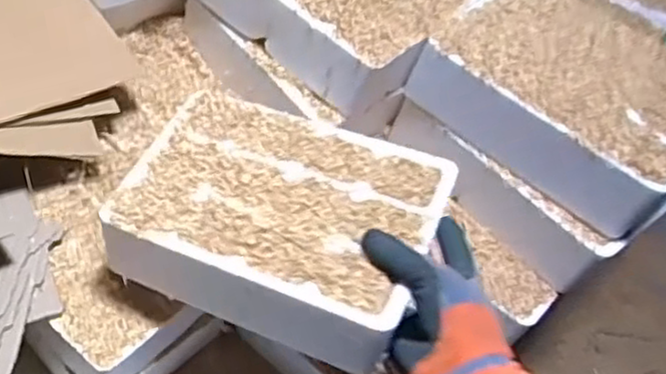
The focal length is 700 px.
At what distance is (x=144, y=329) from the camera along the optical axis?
1.968 ft

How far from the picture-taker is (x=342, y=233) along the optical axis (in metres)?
0.56

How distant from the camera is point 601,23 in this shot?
2.606 feet

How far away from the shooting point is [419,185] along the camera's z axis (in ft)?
1.97

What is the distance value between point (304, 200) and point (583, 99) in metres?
0.28

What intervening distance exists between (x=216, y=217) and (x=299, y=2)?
256mm

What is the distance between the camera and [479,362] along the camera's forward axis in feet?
1.58

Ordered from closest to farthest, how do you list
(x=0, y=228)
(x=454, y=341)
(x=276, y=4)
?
(x=454, y=341) → (x=0, y=228) → (x=276, y=4)

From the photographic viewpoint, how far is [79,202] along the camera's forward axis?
661mm

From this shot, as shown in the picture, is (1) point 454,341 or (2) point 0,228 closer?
(1) point 454,341

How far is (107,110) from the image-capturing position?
0.71 metres

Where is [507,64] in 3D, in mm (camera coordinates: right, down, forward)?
(147, -109, 720)

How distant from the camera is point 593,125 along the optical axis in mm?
689

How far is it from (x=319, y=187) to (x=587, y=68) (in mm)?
299

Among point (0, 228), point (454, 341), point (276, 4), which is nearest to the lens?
point (454, 341)

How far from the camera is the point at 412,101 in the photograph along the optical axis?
0.76m

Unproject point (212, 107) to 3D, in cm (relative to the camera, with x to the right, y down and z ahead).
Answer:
(-11.1, -7.2, 63.4)

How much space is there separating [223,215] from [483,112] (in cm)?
28.8

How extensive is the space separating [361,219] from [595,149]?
0.23 m

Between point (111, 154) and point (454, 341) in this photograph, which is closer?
point (454, 341)

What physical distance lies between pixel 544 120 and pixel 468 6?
0.15 meters

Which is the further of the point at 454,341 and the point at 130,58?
the point at 130,58

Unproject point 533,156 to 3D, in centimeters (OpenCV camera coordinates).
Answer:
(17.0, -2.4, 71.7)
